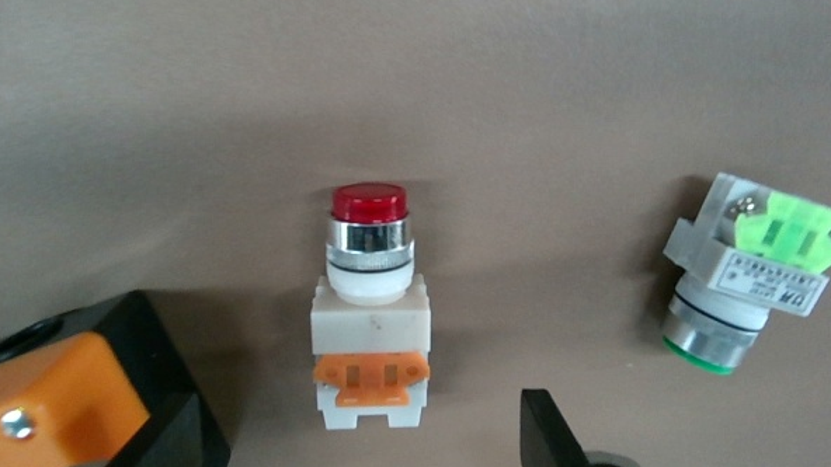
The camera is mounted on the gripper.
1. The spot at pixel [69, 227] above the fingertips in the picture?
yes
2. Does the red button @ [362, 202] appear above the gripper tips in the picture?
yes
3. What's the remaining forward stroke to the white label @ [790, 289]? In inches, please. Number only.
0.3
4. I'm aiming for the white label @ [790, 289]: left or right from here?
right
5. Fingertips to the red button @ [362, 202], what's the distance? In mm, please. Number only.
61
